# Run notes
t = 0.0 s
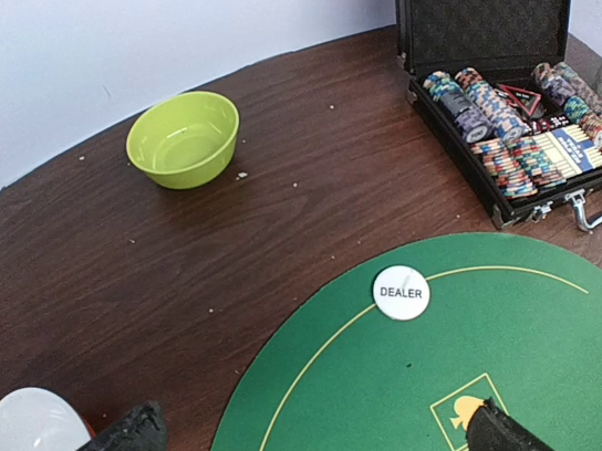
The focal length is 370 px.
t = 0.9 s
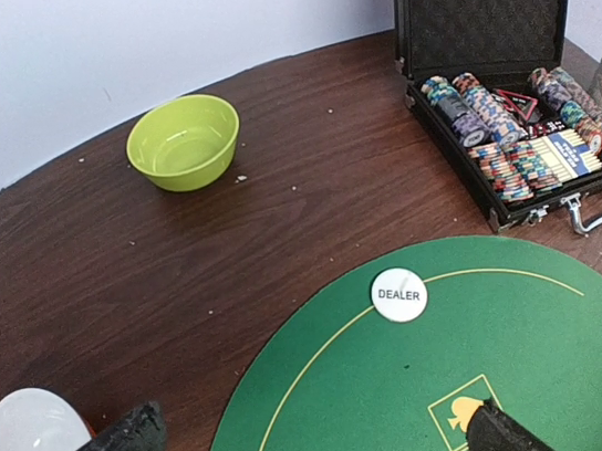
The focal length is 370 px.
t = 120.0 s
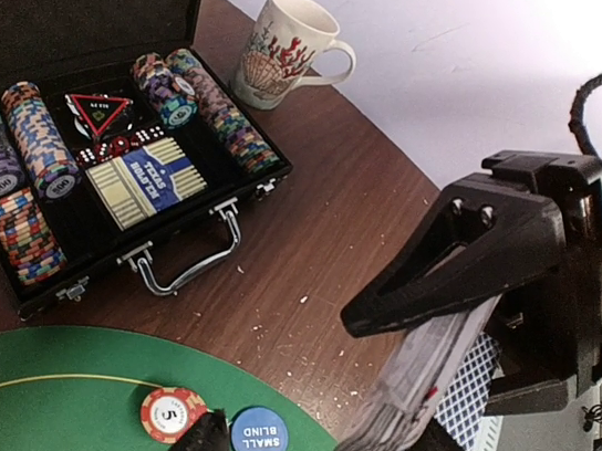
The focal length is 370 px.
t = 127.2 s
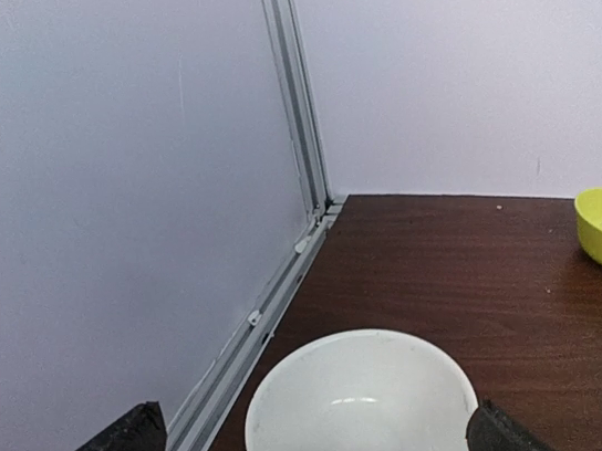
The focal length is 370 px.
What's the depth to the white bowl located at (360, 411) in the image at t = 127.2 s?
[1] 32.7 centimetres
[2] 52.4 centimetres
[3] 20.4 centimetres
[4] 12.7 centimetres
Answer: [3]
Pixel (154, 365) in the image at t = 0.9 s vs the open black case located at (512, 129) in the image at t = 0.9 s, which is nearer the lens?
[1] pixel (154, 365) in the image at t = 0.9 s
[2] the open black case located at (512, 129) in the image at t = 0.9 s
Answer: [1]
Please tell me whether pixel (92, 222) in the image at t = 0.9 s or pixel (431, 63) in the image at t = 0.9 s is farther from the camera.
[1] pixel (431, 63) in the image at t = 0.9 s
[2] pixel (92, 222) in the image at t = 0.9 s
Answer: [1]
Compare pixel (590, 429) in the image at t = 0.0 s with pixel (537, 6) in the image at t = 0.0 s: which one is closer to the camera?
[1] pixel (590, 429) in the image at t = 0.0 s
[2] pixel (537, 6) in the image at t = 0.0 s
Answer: [1]
